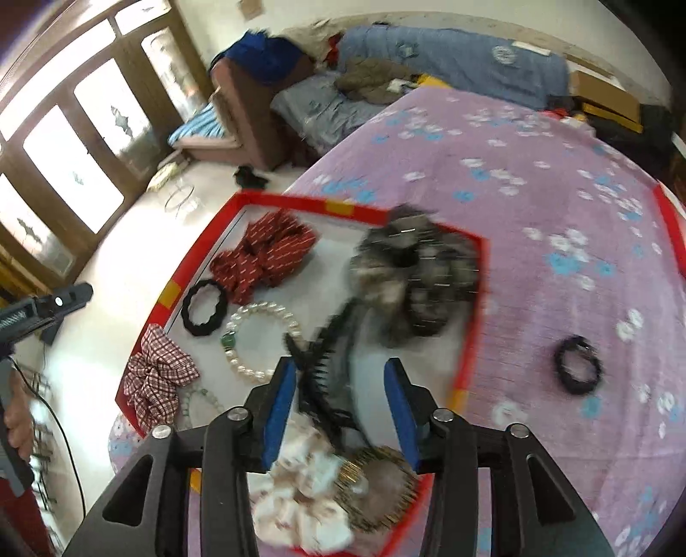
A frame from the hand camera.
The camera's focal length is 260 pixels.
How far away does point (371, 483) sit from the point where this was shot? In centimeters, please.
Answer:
13.7 centimeters from the camera.
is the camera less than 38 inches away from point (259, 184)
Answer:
no
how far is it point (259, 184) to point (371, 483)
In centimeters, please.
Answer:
That's roughly 181.2 centimeters.
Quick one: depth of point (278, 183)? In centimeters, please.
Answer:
162.9 centimeters or so.
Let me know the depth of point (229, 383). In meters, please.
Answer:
Its depth is about 0.189 meters.
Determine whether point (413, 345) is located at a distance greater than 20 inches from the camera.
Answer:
no
